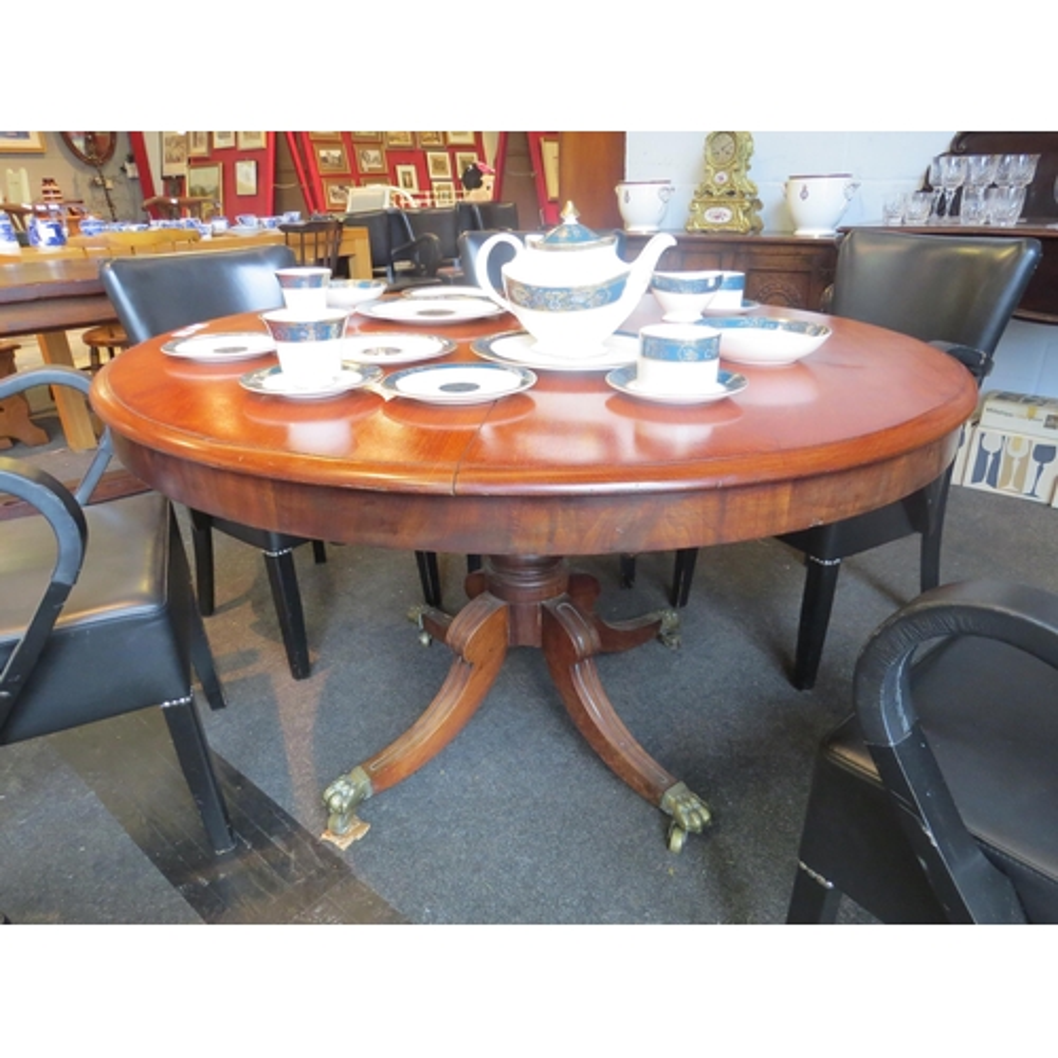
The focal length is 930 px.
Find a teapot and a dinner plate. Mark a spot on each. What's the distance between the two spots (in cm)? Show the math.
Teapot: at (570, 286), depth ≈ 106.4 cm
Dinner plate: at (536, 360), depth ≈ 114.2 cm
Offset across the image ≈ 8.0 cm
Depth offset = 114.2 - 106.4 = 7.8 cm
Total distance = √(offset across the image² + depth offset²) = √(8.0² + 7.8²) = 11.2 cm
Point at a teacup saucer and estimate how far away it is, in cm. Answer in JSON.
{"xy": [676, 398], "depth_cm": 96.9}
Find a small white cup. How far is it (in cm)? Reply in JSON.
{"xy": [678, 358], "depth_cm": 97.0}
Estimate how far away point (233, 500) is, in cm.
92.2
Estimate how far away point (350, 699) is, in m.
1.63
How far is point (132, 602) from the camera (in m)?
1.11
